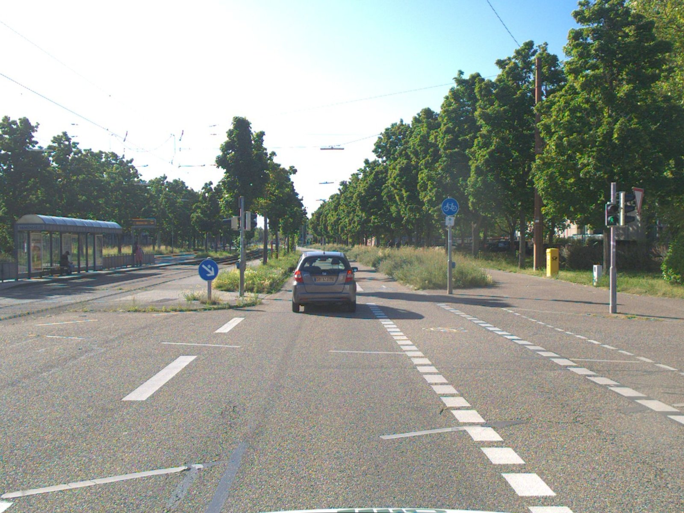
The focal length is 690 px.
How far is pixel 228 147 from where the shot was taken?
2906 cm

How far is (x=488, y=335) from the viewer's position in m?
12.9

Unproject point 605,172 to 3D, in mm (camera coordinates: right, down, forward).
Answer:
(10090, -3082, 26234)

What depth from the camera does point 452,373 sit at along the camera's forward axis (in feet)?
29.2

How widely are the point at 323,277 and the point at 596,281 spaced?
12834 mm

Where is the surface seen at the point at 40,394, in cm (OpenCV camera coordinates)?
(-332, 145, 767)

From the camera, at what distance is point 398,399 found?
7364mm

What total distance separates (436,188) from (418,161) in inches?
395

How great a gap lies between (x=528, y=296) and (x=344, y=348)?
40.9 feet

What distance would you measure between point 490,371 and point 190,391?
386cm

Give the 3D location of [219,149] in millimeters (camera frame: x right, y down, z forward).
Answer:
(-5193, -4324, 29421)

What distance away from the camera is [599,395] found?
7.58 m

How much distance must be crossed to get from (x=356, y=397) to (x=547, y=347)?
16.1 ft

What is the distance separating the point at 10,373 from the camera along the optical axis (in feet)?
29.6

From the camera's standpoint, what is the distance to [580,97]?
2664cm

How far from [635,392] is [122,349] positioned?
7.60m

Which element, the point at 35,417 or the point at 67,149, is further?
the point at 67,149

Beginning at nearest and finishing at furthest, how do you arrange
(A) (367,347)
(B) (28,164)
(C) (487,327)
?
(A) (367,347) → (C) (487,327) → (B) (28,164)

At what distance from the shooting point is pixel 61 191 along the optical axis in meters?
73.8

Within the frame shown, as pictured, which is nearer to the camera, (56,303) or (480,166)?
(56,303)

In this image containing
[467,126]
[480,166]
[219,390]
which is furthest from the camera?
[467,126]

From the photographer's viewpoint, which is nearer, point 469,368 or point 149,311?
point 469,368

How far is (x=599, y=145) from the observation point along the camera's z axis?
82.6 ft
